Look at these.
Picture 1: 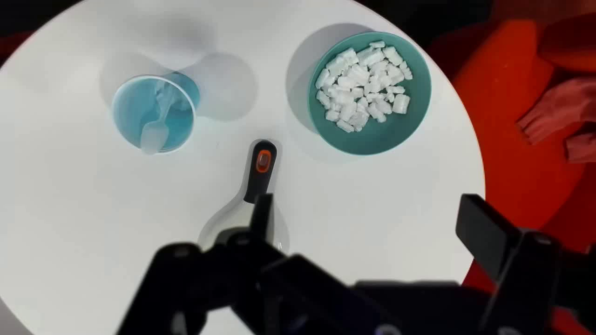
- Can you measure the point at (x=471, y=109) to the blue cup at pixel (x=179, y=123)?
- ~728mm.
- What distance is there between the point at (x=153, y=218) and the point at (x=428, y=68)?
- ~505mm.
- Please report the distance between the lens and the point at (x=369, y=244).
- ~648mm.
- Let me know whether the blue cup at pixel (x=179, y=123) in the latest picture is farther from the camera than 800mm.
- No.
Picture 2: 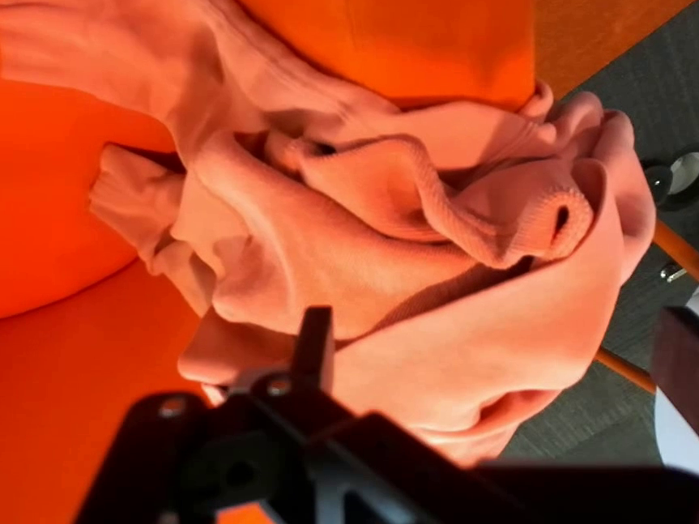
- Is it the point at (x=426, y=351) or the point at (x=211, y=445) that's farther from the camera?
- The point at (x=426, y=351).
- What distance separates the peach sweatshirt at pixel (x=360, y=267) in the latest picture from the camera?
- ~279mm.
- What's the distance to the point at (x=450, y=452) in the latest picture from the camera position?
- ~352mm.
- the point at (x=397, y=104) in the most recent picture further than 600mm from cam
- No.
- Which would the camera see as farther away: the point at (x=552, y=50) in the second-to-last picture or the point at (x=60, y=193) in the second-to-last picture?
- The point at (x=552, y=50) in the second-to-last picture.
